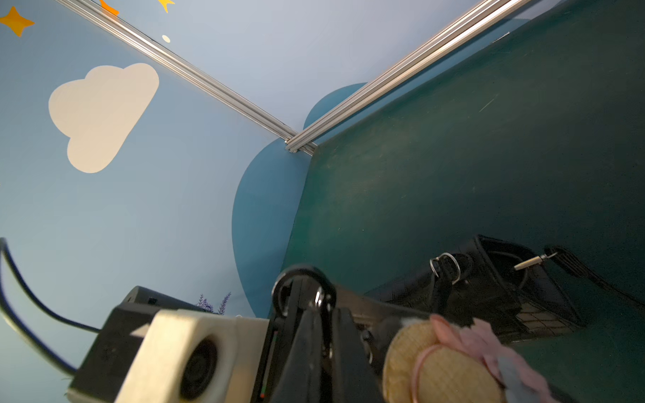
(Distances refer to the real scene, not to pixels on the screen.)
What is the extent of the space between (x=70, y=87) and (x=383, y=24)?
72.2 centimetres

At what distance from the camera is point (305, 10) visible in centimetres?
48.3

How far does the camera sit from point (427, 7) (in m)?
0.424

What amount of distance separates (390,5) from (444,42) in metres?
0.119

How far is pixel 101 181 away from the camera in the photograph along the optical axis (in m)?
0.547

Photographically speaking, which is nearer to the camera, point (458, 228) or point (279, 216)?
point (458, 228)

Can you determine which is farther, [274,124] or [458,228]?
[274,124]

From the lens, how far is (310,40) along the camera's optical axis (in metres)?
0.539

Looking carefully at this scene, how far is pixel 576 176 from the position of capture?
27.4 cm

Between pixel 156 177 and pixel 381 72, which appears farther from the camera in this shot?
pixel 156 177

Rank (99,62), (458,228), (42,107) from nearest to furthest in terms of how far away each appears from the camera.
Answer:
(458,228) < (42,107) < (99,62)

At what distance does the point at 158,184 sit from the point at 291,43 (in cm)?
47.4

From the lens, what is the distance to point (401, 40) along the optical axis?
486 millimetres

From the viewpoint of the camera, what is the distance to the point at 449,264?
0.206m

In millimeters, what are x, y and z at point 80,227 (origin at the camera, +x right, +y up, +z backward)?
(-533, -52, -516)

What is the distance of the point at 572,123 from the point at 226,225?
73.4cm

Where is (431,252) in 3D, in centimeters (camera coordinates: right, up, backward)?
(16.9, -7.3, -37.9)

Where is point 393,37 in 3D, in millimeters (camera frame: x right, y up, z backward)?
(146, 316, -487)

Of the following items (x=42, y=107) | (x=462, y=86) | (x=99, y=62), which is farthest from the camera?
(x=99, y=62)

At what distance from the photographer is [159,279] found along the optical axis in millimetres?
588

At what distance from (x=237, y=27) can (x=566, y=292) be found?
0.713m

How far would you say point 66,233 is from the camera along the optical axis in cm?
50.2

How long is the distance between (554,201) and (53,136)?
90.1 centimetres
